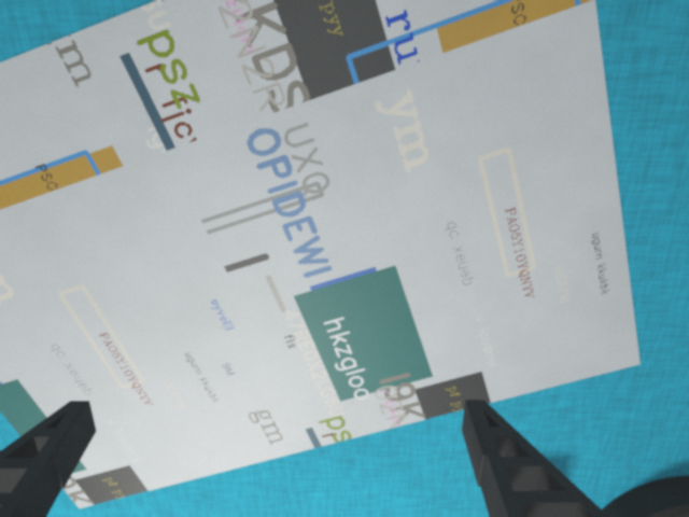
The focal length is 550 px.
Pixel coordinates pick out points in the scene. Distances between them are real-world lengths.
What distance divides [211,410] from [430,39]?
7.60 inches

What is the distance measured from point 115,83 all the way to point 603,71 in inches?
6.90

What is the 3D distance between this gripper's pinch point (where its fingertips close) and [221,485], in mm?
166

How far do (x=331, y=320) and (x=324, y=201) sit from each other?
5.6 cm

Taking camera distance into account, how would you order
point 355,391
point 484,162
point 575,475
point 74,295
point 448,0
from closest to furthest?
point 448,0
point 484,162
point 74,295
point 355,391
point 575,475

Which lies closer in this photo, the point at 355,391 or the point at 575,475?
the point at 355,391

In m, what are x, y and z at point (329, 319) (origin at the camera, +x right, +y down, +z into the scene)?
(-0.006, 0.027, 0.245)

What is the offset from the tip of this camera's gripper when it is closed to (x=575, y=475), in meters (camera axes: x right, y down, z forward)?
(0.139, 0.071, 0.137)

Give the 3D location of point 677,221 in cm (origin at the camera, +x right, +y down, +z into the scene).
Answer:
(13.5, -1.5, 22.4)

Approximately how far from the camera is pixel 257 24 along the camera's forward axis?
19.0cm

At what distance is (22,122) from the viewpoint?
0.673 ft

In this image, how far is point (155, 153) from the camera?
0.691ft

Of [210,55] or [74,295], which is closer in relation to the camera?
[210,55]

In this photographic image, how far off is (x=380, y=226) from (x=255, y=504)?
0.175 metres

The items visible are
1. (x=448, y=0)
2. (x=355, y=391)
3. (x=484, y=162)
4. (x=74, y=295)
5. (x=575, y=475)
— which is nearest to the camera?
(x=448, y=0)

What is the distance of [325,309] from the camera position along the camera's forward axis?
24.2 cm

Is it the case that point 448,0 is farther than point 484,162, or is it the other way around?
point 484,162

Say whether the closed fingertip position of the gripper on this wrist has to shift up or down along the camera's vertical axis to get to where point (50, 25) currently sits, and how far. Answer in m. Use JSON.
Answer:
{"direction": "up", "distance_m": 0.124}

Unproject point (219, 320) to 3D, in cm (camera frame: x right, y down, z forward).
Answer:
(-5.6, 2.7, 24.5)

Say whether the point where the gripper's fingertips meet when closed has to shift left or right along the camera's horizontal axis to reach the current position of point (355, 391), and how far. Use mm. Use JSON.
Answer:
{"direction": "right", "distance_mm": 23}

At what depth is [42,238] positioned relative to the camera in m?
0.226

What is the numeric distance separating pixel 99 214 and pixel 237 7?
3.86 inches

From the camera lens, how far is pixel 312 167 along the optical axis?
0.700 ft

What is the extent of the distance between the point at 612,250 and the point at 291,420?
16.6cm

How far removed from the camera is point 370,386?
0.262 metres

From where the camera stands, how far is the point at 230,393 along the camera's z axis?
264 millimetres

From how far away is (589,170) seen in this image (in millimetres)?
214
